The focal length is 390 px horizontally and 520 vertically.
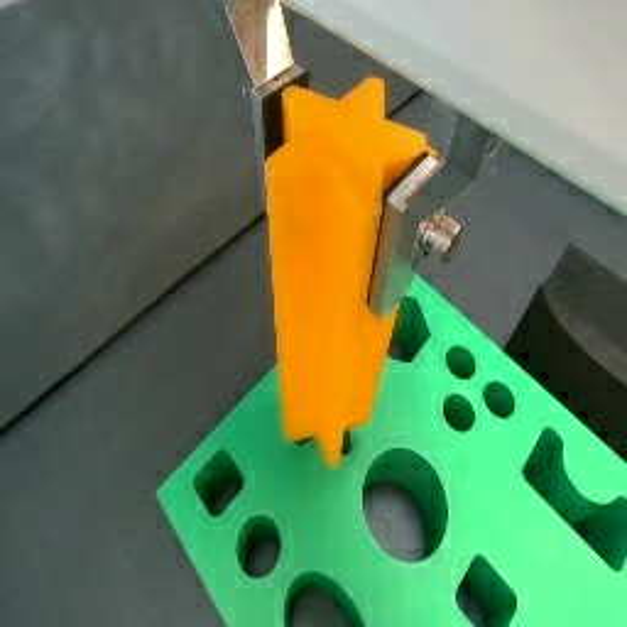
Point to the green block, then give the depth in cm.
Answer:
[255,515], 23.5 cm

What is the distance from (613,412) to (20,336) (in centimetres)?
46.4

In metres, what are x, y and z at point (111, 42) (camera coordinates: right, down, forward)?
(-0.173, -0.182, 0.336)

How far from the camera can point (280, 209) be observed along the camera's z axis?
0.127 meters

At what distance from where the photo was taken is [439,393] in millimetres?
271

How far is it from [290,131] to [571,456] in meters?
0.246

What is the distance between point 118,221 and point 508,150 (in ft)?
1.496

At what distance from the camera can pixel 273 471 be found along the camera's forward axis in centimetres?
24.7

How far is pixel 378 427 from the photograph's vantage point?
260 mm

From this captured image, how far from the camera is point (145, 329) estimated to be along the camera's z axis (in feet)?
1.172

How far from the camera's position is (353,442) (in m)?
0.255

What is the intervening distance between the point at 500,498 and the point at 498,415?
0.203 ft

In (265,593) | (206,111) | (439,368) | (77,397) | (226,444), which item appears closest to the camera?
(265,593)

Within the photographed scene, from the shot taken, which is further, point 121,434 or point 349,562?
point 121,434

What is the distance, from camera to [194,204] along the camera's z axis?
0.382 meters

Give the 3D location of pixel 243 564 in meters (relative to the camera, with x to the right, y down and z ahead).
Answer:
(-0.040, 0.120, 0.245)

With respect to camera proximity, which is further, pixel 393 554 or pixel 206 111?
pixel 206 111

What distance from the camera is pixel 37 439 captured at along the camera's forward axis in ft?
1.012
